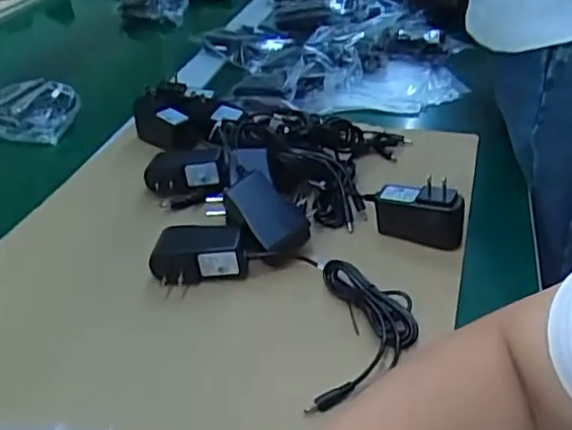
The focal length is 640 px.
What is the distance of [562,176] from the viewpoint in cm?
57.9

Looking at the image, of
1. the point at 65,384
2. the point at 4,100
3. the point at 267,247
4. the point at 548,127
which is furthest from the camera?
the point at 4,100

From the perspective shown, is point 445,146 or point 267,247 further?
point 445,146

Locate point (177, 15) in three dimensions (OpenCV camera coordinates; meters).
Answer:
(-0.181, -0.335, 1.098)

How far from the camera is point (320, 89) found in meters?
0.752

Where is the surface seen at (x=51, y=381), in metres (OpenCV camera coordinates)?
(-0.227, 0.162, 0.632)

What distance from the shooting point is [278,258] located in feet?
1.669

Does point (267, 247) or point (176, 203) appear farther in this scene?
point (176, 203)

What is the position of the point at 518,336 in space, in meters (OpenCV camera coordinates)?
(0.128, 0.066, 0.341)

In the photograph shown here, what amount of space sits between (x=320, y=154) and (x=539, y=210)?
0.739ft

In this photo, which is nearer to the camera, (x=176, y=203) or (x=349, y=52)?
(x=176, y=203)

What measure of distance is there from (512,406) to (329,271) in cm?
19.6

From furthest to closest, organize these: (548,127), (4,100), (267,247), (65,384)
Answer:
(4,100) > (65,384) > (548,127) > (267,247)

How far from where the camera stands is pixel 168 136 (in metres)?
0.668

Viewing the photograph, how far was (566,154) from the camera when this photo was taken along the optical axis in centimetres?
56.7

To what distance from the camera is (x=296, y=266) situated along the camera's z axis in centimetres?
51.3

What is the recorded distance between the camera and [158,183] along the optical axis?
600 mm

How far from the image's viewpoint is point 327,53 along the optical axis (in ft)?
2.668

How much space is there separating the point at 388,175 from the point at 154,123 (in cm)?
25.0

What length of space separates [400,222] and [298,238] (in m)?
0.093

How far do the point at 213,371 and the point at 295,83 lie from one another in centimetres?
34.0

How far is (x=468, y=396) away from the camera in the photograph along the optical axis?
0.322 m

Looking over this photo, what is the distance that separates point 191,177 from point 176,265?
132mm
